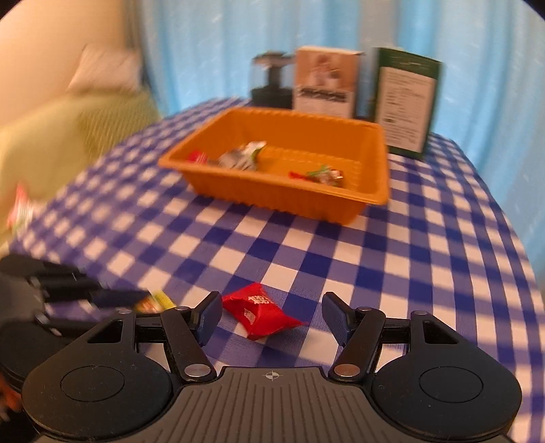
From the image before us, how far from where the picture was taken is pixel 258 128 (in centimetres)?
42.0

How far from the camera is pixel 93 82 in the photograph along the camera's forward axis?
0.911 metres

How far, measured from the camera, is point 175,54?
1012mm

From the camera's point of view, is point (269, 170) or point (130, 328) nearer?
point (130, 328)

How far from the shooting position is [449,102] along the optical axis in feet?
1.685

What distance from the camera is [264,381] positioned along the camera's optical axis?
0.054 metres

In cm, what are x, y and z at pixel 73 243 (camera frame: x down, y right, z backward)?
(1.0, -27.1, -27.0)

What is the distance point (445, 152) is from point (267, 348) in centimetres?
57.7

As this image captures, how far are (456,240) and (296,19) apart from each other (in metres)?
0.828

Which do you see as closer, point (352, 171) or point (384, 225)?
point (384, 225)

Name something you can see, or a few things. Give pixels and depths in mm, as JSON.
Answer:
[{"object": "orange tray", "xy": [283, 198], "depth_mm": 286}]

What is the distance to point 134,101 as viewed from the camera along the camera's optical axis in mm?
1067

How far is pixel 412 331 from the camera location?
7.0cm

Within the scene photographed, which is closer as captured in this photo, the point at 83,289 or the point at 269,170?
the point at 83,289

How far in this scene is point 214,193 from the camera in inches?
12.83

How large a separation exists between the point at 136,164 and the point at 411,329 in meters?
0.491

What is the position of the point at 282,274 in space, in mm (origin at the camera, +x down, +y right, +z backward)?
(37, 10, -242)

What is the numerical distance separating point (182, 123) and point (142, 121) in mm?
763
